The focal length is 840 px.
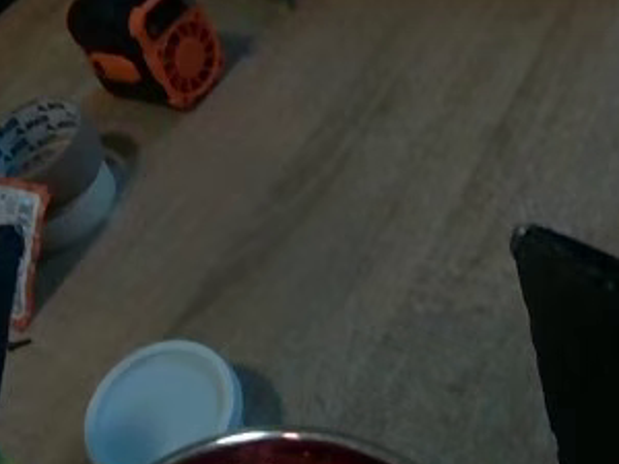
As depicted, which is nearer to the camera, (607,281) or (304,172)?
(607,281)

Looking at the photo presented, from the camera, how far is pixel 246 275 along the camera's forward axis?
0.475 metres

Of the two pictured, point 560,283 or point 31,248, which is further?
point 31,248

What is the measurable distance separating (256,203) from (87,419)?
178mm

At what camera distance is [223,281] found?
476 millimetres

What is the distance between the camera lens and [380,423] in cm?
38.3

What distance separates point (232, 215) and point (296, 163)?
53 mm

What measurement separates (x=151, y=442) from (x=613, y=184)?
26.1cm

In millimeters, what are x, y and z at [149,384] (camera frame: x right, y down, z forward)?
(-76, 72, 400)

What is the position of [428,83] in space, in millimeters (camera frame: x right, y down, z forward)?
(75, -96, 545)

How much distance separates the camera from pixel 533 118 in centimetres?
49.3

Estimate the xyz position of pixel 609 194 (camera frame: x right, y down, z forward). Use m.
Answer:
(0.149, -0.019, 0.438)

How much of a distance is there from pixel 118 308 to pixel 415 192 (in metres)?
0.182

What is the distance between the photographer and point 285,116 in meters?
0.568

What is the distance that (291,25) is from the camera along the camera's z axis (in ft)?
2.119

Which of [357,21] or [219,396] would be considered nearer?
[219,396]

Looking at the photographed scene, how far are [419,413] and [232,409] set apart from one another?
82mm

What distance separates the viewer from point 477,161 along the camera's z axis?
48.2 centimetres

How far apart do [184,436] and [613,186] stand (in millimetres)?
246

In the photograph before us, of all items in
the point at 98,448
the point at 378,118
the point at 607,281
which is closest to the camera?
the point at 607,281

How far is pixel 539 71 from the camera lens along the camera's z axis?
521mm

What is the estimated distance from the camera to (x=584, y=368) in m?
0.095

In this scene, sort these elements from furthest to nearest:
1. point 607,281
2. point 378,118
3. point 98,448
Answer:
point 378,118
point 98,448
point 607,281
